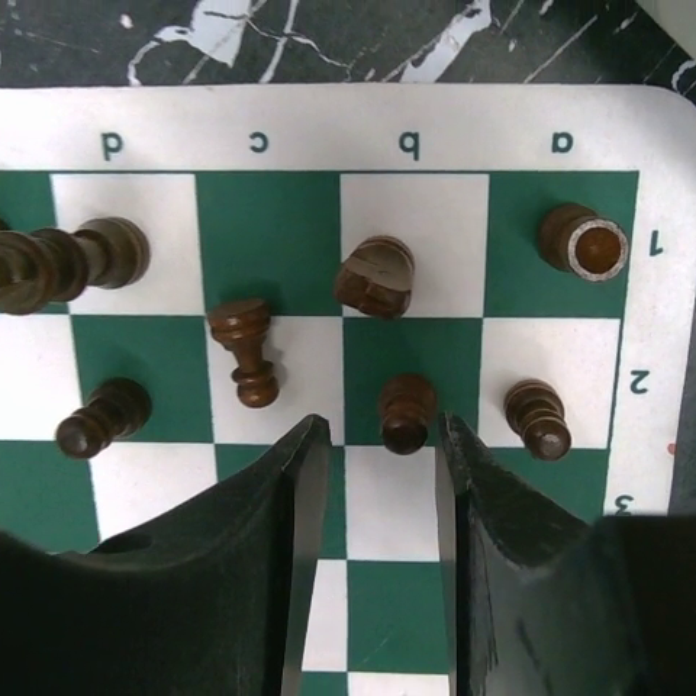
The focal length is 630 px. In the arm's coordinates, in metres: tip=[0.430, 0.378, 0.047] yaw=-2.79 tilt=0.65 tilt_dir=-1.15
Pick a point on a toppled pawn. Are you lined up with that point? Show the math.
Toppled pawn: at (531, 399)
Going straight down, the gripper lands at: (378, 428)
Error right in the image ~ 0.038 m
Error up in the image ~ 0.002 m
Image right, in the arm's axes = (cos(yaw), sin(yaw)) = (cos(-2.79), sin(-2.79)) = (-0.939, -0.344)
Image up, in the arm's axes = (-sin(yaw), cos(yaw)) = (0.344, -0.939)
Move = error right * image right + error up * image up = 0.038 * (-0.939, -0.344) + 0.002 * (0.344, -0.939) = (-0.035, -0.015) m
Goal = tip + move = (0.430, 0.378) + (-0.035, -0.015) = (0.395, 0.363) m
Length of the move = sqrt((-0.035)**2 + (-0.015)**2) = 0.038 m
Lined up (within 0.02 m)? 0.038 >= 0.02, so no
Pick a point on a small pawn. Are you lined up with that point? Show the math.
Small pawn: at (408, 392)
Going straight down, the gripper lands at: (378, 428)
Error right in the image ~ 0.007 m
Error up in the image ~ 0.004 m
Image right, in the arm's axes = (cos(yaw), sin(yaw)) = (cos(-2.79), sin(-2.79)) = (-0.939, -0.344)
Image up, in the arm's axes = (-sin(yaw), cos(yaw)) = (0.344, -0.939)
Move = error right * image right + error up * image up = 0.007 * (-0.939, -0.344) + 0.004 * (0.344, -0.939) = (-0.005, -0.006) m
Goal = tip + move = (0.430, 0.378) + (-0.005, -0.006) = (0.425, 0.372) m
Length of the move = sqrt((-0.005)**2 + (-0.006)**2) = 0.008 m
Lined up (within 0.02 m)? 0.008 < 0.02, so yes
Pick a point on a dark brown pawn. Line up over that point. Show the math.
Dark brown pawn: at (113, 413)
Going straight down, the gripper lands at: (378, 428)
Error right in the image ~ -0.068 m
Error up in the image ~ 0.000 m
Image right, in the arm's axes = (cos(yaw), sin(yaw)) = (cos(-2.79), sin(-2.79)) = (-0.939, -0.344)
Image up, in the arm's axes = (-sin(yaw), cos(yaw)) = (0.344, -0.939)
Move = error right * image right + error up * image up = -0.068 * (-0.939, -0.344) + 0.000 * (0.344, -0.939) = (0.064, 0.023) m
Goal = tip + move = (0.430, 0.378) + (0.064, 0.023) = (0.494, 0.401) m
Length of the move = sqrt(0.064**2 + 0.023**2) = 0.068 m
Already lined up (within 0.02 m)? 0.068 >= 0.02, so no
